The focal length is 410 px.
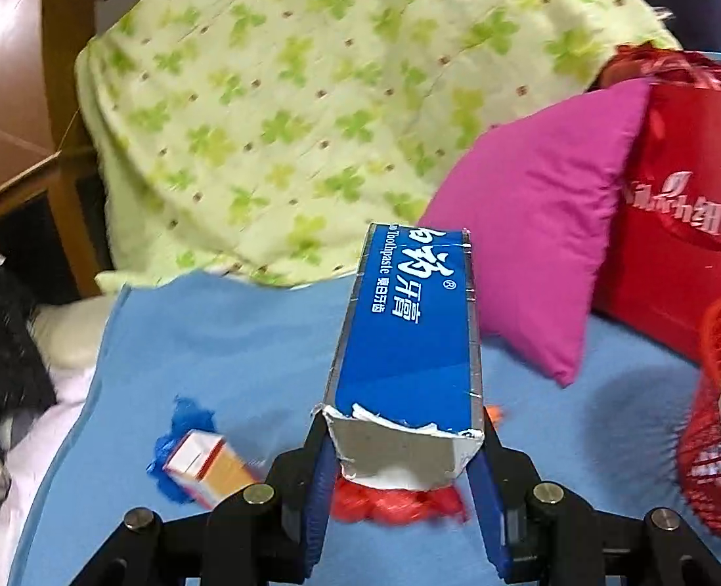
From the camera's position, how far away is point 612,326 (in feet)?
1.587

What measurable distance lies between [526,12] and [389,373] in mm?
805

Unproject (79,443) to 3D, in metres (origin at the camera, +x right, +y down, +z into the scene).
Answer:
(-0.426, 0.214, 0.462)

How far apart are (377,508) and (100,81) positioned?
1.206 metres

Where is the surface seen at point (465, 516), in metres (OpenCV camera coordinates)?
(0.081, 0.178, 0.279)

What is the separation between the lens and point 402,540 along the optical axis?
0.280 m

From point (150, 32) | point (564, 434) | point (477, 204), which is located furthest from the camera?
point (150, 32)

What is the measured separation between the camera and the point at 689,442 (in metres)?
0.244

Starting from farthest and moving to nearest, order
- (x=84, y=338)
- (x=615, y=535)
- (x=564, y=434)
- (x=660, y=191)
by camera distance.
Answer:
(x=84, y=338), (x=660, y=191), (x=564, y=434), (x=615, y=535)

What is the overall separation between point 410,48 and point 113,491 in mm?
1001

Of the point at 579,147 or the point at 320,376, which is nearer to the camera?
the point at 579,147

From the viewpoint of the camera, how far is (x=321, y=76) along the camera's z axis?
0.962 metres

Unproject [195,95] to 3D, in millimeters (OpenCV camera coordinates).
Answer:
(-451, -530, 925)

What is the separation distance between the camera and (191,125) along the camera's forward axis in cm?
93.9

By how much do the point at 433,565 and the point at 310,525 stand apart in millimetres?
246

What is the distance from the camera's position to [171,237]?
1021 millimetres

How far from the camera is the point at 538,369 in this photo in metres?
0.441

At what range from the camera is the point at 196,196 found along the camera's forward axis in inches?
35.38

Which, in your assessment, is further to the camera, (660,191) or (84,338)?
(84,338)

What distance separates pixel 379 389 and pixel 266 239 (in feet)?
2.842

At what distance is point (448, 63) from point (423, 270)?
805 mm

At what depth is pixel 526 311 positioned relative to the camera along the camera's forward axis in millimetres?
429

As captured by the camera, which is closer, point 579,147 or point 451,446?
point 451,446
